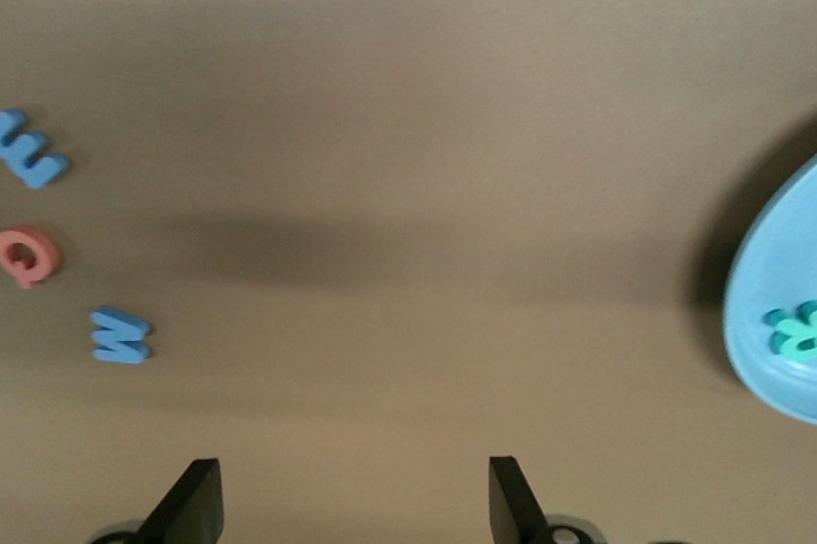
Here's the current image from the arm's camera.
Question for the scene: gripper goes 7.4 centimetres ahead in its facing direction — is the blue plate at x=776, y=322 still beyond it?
Yes
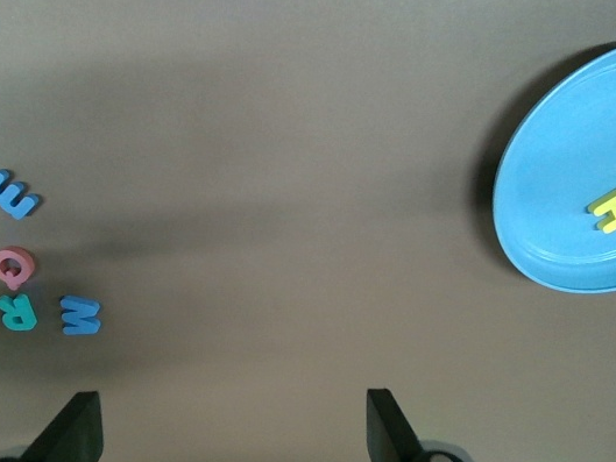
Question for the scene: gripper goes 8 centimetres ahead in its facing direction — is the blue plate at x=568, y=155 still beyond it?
Yes
